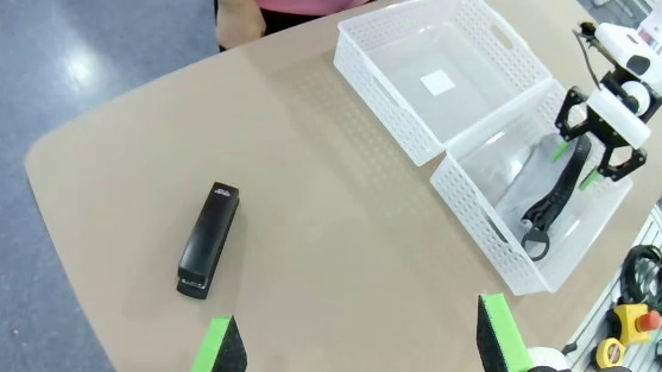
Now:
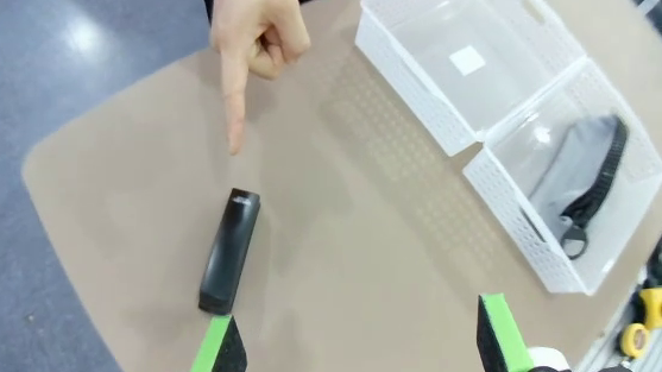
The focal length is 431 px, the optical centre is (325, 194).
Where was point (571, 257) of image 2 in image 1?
[533, 258]
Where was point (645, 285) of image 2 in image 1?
[620, 302]
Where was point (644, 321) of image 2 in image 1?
[619, 336]
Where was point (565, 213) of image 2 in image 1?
[525, 216]
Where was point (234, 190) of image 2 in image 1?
[216, 184]
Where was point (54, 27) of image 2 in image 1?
[53, 52]
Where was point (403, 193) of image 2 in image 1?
[373, 197]
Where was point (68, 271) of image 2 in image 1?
[59, 253]
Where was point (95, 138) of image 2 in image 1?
[93, 136]
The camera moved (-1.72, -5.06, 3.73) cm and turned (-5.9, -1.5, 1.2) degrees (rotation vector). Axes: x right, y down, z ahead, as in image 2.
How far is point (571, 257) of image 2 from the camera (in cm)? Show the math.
Match in image 1: (533, 258)
Lens distortion: too large to triangulate
Depth ≈ 44.4 cm
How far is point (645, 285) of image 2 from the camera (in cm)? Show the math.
Match in image 1: (620, 302)
Lens distortion: too large to triangulate
Depth ≈ 67.7 cm
